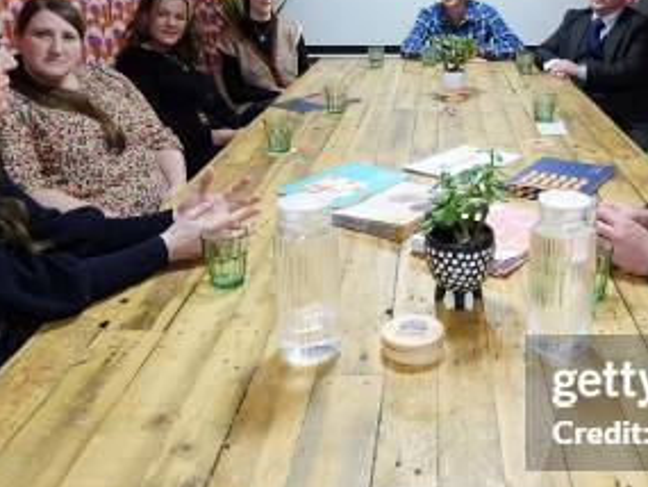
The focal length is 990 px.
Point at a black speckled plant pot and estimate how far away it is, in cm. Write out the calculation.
Location: (460, 265)
Opposite edges: (439, 301), (480, 224)
Size in pixels = √((480 - 439)² + (301 - 224)²) = 87 px
Physical size ≈ 12.5 cm
Depth = focal length × physical size / size in pixels = 990 × 12.5 / 87 = 142.2 cm
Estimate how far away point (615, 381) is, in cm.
127.7
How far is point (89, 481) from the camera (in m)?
1.10
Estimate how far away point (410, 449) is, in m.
1.15
